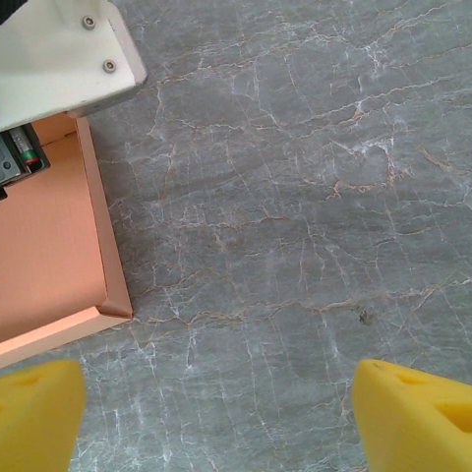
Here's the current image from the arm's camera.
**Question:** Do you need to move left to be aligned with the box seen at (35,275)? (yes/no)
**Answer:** yes

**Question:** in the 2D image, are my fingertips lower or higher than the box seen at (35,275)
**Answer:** lower

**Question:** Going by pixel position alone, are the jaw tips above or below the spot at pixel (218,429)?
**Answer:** above

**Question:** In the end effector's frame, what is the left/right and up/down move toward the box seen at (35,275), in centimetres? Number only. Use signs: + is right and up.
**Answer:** -11.5, -5.9

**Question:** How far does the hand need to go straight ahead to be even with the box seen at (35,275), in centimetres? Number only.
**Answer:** 13.8

